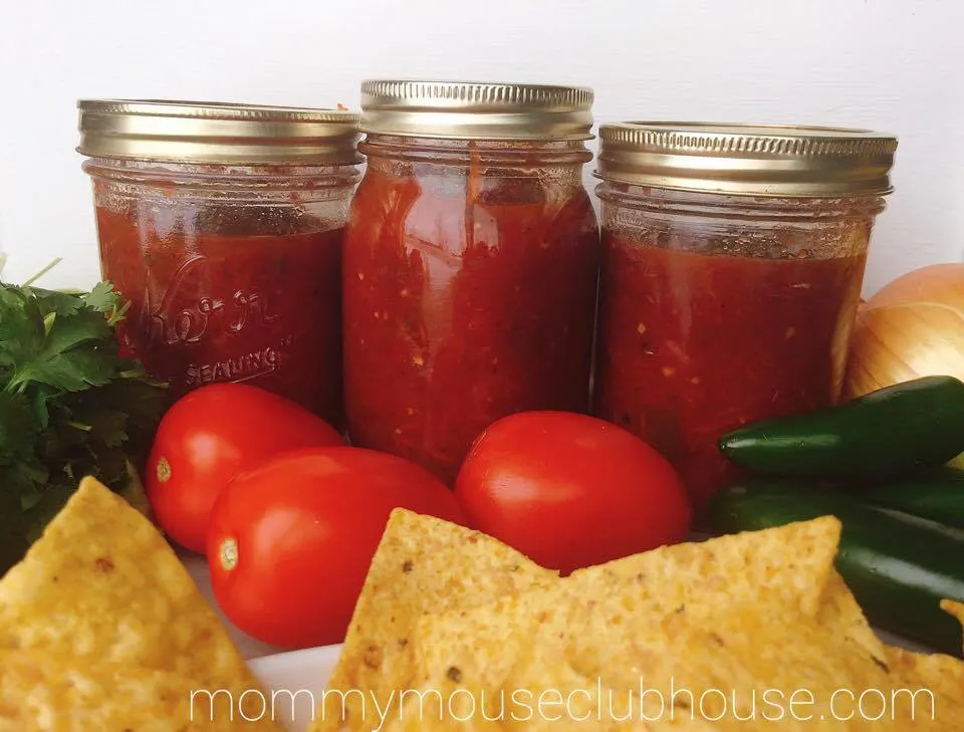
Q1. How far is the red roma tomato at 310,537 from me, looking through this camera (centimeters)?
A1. 31.0 centimeters.

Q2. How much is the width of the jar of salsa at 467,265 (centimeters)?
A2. 7.4 centimeters.

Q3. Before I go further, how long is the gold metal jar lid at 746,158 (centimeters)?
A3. 7.9 centimeters.

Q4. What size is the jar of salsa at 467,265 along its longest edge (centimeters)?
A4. 11.5 centimeters.

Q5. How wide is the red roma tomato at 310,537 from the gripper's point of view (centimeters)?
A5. 4.2 centimeters.

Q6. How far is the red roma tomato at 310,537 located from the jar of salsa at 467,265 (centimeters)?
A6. 9.4 centimeters.

